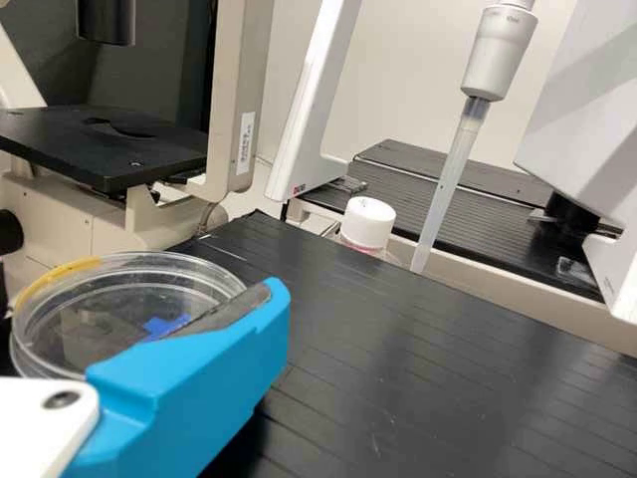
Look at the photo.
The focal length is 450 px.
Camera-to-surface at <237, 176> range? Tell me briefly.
37 centimetres or so.
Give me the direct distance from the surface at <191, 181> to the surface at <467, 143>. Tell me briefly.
Approximately 22 centimetres.
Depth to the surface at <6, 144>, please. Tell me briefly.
Roughly 35 centimetres from the viewpoint.
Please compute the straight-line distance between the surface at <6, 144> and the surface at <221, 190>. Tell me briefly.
Estimated: 17 centimetres.
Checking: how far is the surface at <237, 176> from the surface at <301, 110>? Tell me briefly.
About 8 centimetres, straight-line.
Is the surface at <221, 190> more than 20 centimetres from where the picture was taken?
yes
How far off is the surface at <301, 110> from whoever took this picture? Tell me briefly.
It's roughly 37 centimetres from the lens.
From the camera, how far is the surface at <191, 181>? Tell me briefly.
37 centimetres.
